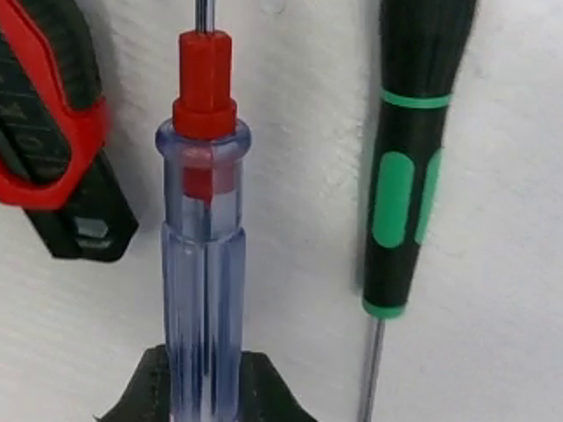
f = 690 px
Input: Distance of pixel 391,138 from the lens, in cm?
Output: 13 cm
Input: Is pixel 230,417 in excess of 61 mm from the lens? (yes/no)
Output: Yes
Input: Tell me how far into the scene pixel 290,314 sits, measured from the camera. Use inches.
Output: 6 in
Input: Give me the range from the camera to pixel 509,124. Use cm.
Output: 14 cm
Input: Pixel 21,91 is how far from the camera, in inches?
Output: 5 in
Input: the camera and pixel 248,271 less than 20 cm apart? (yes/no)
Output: Yes
